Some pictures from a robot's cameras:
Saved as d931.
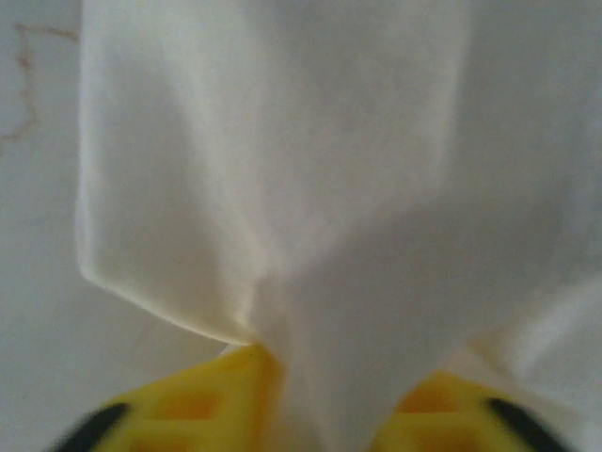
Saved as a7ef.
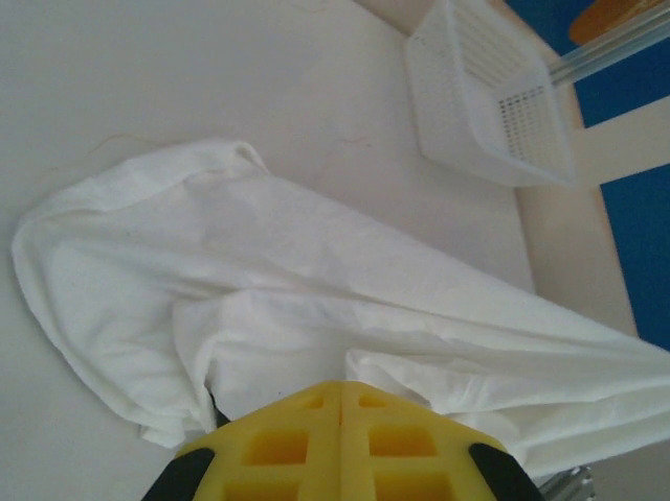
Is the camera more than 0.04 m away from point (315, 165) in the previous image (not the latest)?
Yes.
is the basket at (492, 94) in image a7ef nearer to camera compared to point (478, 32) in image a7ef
No.
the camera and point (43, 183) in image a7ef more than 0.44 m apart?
No.
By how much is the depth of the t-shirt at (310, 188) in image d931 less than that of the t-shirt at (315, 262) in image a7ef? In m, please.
0.234
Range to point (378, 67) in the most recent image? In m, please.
0.567
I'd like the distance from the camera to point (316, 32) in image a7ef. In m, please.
0.495
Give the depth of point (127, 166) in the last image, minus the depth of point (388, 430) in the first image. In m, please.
0.250
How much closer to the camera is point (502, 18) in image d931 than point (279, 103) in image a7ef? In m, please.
0.349
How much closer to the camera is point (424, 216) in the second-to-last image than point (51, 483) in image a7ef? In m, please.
0.150
